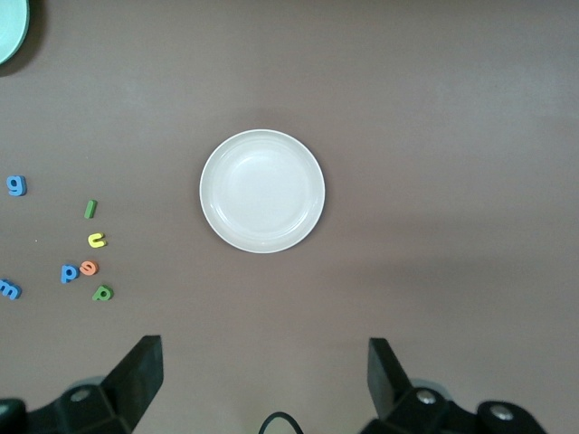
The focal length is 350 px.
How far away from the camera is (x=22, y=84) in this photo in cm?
54.7

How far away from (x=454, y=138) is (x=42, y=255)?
2.373 ft

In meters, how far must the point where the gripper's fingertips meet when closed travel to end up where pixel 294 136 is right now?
0.443

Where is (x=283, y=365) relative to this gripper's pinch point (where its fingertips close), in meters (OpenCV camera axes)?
(-0.004, 0.212, 0.480)

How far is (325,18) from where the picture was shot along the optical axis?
0.529 meters

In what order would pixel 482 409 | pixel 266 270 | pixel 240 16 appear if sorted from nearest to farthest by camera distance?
pixel 482 409
pixel 240 16
pixel 266 270

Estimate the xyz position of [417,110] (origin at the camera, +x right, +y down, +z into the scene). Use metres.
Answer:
(0.200, -0.172, 0.556)

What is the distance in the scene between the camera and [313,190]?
56.7 cm

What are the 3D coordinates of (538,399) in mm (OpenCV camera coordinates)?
(466, 341, 655)

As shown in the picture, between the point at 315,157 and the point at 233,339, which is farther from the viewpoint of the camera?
the point at 233,339

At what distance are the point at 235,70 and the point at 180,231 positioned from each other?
27.9 centimetres

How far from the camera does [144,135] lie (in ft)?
1.845

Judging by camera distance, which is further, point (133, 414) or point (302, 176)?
point (302, 176)

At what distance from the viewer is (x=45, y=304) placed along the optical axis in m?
0.620

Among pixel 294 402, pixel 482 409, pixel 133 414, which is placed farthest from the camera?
pixel 294 402

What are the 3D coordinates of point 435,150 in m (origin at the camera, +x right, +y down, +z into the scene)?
(0.234, -0.111, 0.569)

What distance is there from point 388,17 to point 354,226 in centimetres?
32.9

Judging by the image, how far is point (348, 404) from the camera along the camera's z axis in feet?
2.163

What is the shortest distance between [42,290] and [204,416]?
377 millimetres

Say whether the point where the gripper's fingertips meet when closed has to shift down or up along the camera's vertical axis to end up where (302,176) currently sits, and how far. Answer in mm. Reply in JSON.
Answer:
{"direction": "up", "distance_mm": 127}

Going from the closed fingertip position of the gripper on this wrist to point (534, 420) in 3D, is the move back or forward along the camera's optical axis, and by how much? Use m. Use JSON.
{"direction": "back", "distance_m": 0.071}

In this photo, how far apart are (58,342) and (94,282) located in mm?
141

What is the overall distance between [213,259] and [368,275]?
27.0 cm

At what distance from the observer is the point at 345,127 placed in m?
0.561

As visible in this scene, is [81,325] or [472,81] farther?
[81,325]

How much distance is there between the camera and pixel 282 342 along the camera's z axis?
63.5 centimetres

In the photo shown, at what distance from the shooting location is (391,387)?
114 mm
